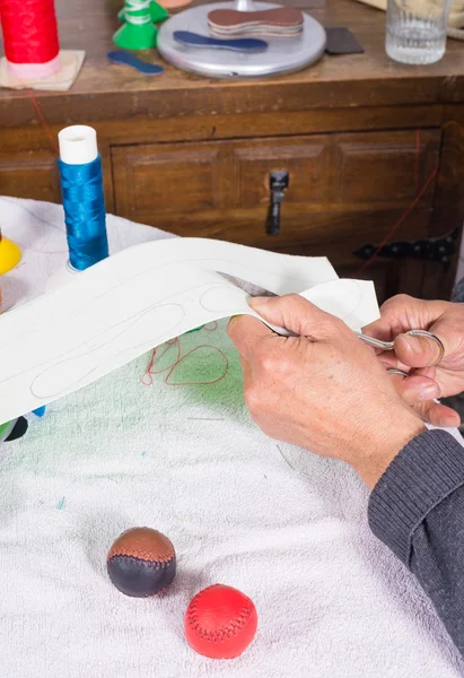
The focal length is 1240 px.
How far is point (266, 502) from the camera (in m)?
0.833
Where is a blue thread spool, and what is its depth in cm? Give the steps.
Location: (82, 196)
Opposite edges: (77, 124), (88, 267)
Apparent span = sqrt((88 - 77)**2 + (267 - 124)**2) = 143 px
True span ~ 10.9 cm
Distance = focal length * true span / apparent span = 1240 * 10.9 / 143 = 94.5 cm
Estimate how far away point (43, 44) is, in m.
1.254
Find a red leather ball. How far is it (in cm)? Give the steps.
Location: (220, 622)
Opposite edges: (203, 655), (237, 590)
Apparent span = sqrt((237 - 203)**2 + (655 - 590)**2) = 73 px
True span ~ 4.4 cm
Distance = focal length * true span / apparent span = 1240 * 4.4 / 73 = 74.7 cm
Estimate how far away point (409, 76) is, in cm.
126.8
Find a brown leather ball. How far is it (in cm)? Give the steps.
Location: (141, 562)
Opposite edges: (125, 594), (157, 530)
Apparent span = sqrt((157 - 125)**2 + (594 - 530)**2) = 72 px
True span ~ 4.4 cm
Distance = focal length * true span / apparent span = 1240 * 4.4 / 72 = 75.8 cm
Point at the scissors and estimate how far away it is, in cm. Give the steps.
Location: (364, 337)
Opposite edges: (217, 271), (440, 359)
Apparent span = sqrt((440 - 217)**2 + (359 - 271)**2) = 240 px
True span ~ 17.8 cm
Distance = focal length * true span / apparent span = 1240 * 17.8 / 240 = 92.0 cm
